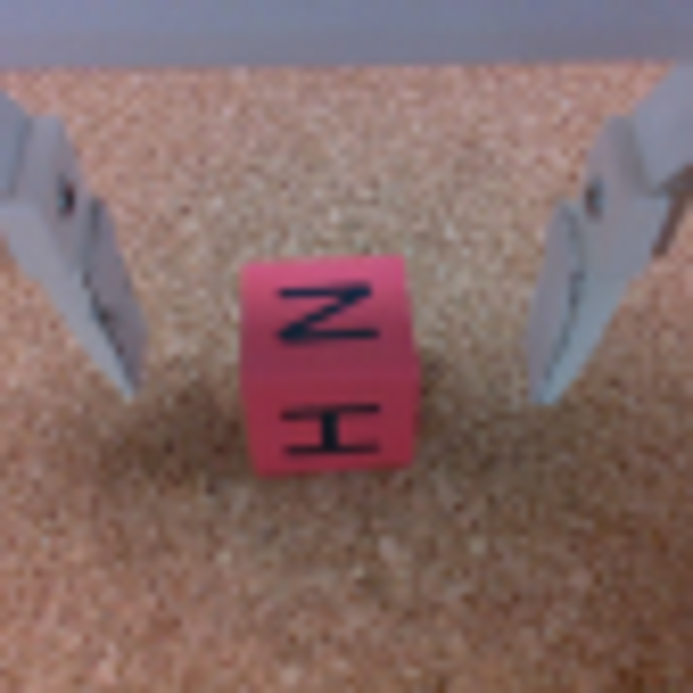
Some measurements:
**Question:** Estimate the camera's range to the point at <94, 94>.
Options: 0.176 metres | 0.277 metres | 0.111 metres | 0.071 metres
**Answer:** 0.277 metres

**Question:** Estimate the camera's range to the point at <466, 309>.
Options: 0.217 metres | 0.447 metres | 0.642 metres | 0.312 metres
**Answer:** 0.217 metres

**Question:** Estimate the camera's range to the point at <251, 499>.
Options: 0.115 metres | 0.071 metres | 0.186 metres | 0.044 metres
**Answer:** 0.186 metres

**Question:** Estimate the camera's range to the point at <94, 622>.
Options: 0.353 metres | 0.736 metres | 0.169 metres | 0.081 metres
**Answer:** 0.169 metres

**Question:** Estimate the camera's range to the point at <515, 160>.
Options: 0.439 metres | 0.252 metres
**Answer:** 0.252 metres

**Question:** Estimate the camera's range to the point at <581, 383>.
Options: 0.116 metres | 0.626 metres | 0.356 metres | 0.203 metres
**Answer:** 0.203 metres

